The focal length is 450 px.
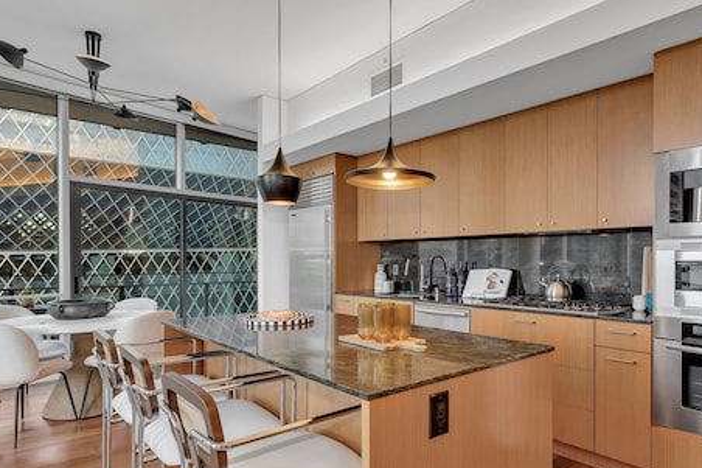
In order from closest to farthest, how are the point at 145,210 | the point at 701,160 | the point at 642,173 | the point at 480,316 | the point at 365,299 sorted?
the point at 701,160 < the point at 642,173 < the point at 480,316 < the point at 365,299 < the point at 145,210

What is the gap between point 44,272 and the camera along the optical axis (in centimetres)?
467

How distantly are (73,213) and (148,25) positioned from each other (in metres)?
2.16

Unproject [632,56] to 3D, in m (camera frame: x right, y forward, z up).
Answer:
(1.55, 2.42, 0.97)

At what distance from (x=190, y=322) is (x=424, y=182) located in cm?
147

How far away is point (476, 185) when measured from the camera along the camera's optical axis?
12.2 feet

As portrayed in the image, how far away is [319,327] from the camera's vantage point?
7.50ft

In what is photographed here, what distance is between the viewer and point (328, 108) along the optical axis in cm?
457

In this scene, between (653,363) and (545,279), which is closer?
(653,363)

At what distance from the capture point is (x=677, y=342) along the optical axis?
2.18 m

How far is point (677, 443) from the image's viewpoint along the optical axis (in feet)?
7.00

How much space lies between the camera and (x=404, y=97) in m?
3.45

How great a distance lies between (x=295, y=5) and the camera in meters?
3.29

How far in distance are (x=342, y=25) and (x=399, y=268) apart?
240 centimetres

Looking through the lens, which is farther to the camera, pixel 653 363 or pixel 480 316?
pixel 480 316

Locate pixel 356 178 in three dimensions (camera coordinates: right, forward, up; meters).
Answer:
(0.03, 2.09, 0.25)

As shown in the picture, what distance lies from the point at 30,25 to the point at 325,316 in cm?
315

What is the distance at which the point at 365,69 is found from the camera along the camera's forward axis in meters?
4.10

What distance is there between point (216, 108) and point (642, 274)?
4547mm

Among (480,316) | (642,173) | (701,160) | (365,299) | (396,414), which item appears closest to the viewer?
(396,414)

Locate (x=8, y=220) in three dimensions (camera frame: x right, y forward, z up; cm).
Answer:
(-309, 451, 11)

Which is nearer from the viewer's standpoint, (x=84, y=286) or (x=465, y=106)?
(x=465, y=106)

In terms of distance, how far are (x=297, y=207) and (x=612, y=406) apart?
377 centimetres
